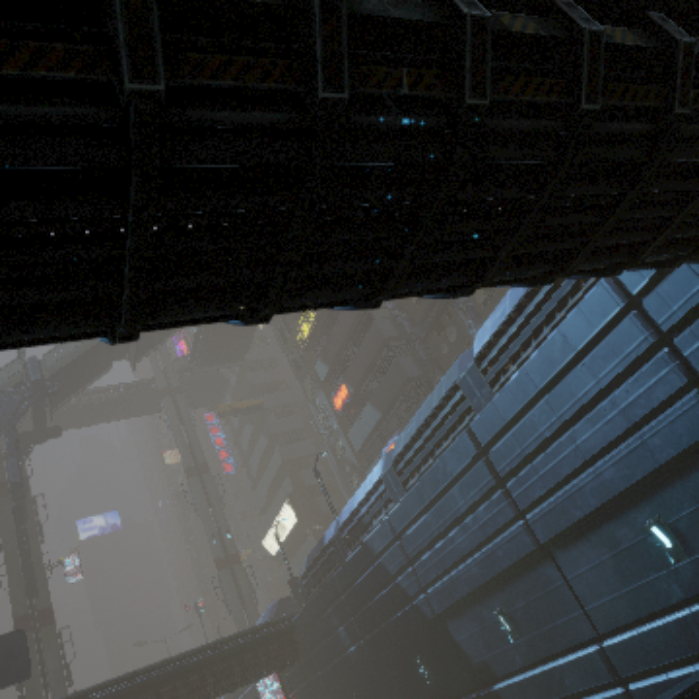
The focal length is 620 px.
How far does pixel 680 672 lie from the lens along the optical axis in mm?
12731

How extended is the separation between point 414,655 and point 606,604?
31.4 ft

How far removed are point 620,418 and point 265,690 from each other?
105ft

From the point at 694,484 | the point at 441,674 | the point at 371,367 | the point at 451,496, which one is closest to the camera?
the point at 694,484

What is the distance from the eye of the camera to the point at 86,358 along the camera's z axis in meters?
42.7

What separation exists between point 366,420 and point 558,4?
35.8 m

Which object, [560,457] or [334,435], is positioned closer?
[560,457]

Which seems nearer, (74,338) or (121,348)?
(74,338)

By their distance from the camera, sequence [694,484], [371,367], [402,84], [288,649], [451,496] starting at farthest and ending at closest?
[371,367] → [288,649] → [451,496] → [694,484] → [402,84]

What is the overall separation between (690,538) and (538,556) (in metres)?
4.27

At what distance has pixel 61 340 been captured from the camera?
5.38 meters

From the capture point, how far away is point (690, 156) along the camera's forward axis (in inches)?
279

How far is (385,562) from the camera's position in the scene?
72.4 feet

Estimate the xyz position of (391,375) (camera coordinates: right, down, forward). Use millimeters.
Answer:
(2410, 1653, 37499)

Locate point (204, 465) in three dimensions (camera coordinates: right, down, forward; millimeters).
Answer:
(-13656, 10919, 57122)

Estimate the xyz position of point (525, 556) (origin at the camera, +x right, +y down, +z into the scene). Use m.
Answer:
(4.45, 5.32, 16.03)

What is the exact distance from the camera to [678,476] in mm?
12418

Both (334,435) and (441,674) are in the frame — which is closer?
(441,674)

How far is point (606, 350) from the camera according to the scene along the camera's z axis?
43.2 ft

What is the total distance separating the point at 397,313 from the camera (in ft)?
131

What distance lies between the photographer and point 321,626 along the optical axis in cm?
2780

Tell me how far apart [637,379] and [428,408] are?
800 cm

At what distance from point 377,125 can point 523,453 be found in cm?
1220
